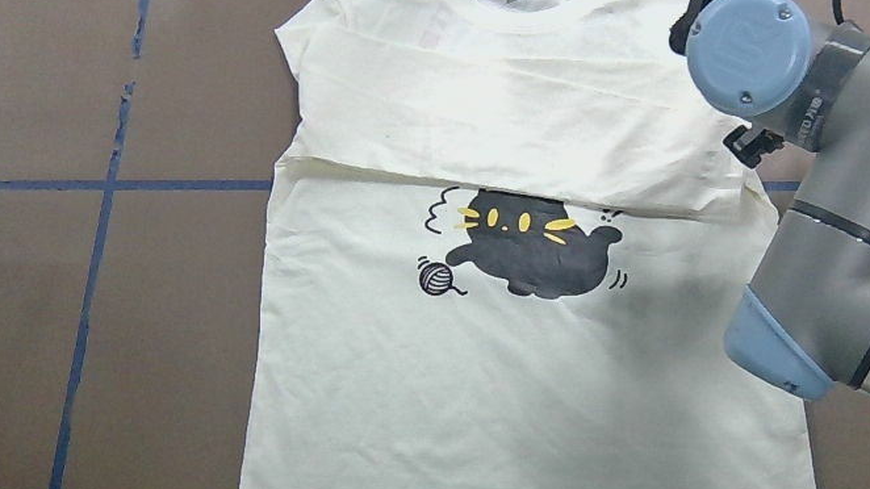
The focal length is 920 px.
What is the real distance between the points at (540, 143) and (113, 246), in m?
0.419
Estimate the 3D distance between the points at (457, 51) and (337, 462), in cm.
43.0
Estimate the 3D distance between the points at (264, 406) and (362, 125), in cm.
29.1
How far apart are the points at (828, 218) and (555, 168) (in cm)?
38.5
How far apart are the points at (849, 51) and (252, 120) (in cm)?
60.4
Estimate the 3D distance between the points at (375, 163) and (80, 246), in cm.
28.6
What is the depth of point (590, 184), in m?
0.890
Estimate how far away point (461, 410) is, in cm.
81.7
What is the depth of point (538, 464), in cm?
79.7
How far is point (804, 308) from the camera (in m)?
0.561
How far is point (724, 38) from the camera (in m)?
0.563
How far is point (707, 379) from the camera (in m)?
0.828
